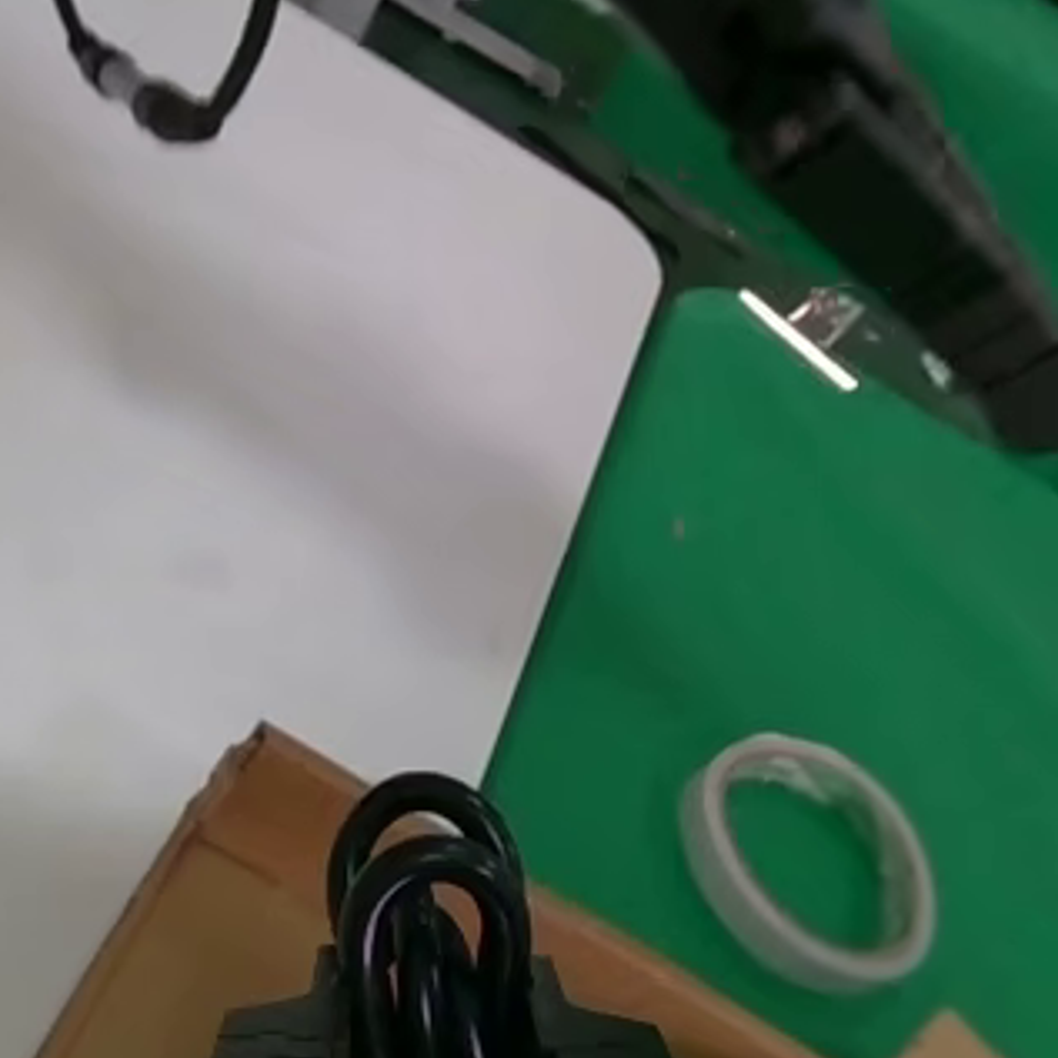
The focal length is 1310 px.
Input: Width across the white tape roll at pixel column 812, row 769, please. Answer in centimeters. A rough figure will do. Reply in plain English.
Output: A grasp on the white tape roll at pixel column 812, row 769 requires a jaw opening of about 9 cm.
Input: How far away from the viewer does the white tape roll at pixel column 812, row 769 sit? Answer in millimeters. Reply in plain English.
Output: Along the camera's viewing axis, the white tape roll at pixel column 812, row 769 is 476 mm out.
